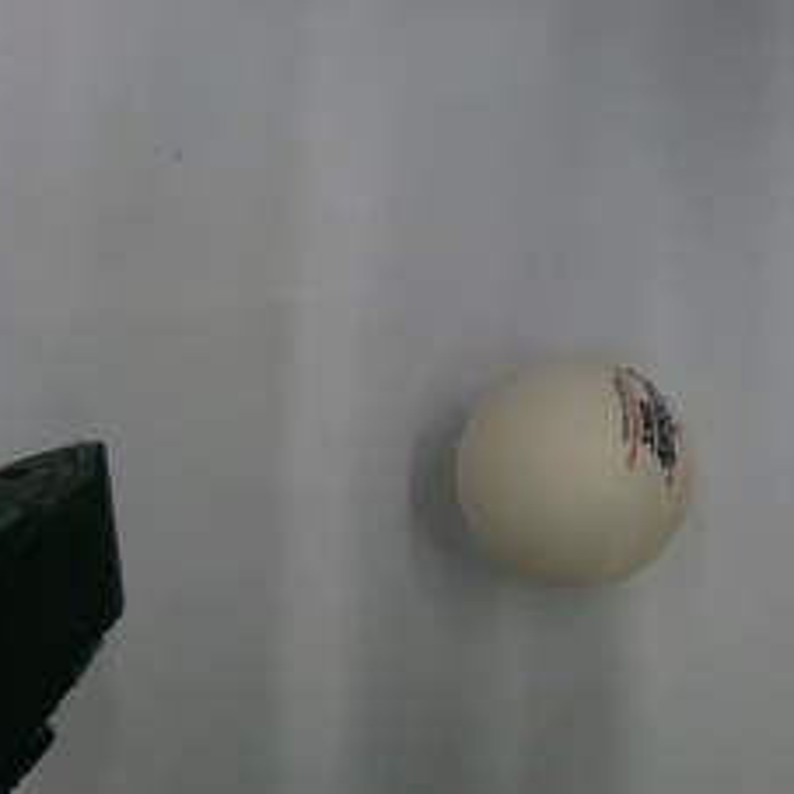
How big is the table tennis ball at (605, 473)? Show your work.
Actual size ≈ 3.8 cm
Edges: (456, 473), (690, 473)
Apparent size = 690 − 456 = 234 px
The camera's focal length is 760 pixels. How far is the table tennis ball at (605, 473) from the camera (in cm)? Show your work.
Distance from the camera = focal length × actual size / apparent size = 760 × 3.8 / 234 = 12.3 cm
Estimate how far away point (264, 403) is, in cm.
16.2
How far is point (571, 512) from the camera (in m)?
0.119
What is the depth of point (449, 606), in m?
0.156
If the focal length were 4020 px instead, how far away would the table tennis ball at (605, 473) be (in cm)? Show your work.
Distance from the camera = focal length × actual size / apparent size = 4020 × 3.8 / 234 = 65.3 cm
